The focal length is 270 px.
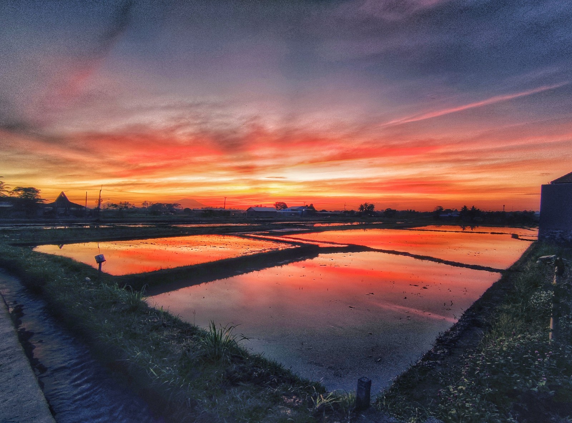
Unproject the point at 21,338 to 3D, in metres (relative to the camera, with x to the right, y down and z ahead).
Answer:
(-4.43, 2.14, 4.59)

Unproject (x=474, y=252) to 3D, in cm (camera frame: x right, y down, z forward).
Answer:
(1231, 271, 1791)

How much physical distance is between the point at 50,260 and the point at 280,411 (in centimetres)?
1114

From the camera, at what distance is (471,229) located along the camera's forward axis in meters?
43.4

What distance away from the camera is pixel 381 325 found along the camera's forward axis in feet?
19.9

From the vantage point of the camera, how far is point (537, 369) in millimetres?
3289

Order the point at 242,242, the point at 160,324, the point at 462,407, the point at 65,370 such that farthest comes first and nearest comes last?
the point at 242,242, the point at 160,324, the point at 65,370, the point at 462,407

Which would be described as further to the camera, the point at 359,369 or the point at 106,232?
the point at 106,232

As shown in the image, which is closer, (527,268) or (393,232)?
(527,268)

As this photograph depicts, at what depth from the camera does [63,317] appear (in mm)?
5332

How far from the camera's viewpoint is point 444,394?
3.32 m

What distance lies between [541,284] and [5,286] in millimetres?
14694

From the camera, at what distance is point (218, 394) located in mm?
3145

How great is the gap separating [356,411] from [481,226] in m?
64.7

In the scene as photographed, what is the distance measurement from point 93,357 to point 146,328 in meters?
0.80

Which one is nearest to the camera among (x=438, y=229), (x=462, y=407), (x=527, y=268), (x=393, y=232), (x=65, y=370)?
(x=462, y=407)

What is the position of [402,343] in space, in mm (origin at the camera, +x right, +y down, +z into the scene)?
(2187, 2486, 5156)

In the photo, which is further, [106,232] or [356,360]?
[106,232]

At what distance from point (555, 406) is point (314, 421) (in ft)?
8.48

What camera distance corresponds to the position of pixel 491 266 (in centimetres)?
1322

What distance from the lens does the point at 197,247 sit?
16656 millimetres

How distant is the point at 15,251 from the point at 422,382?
14.1 m

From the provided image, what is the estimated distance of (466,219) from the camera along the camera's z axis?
67812mm
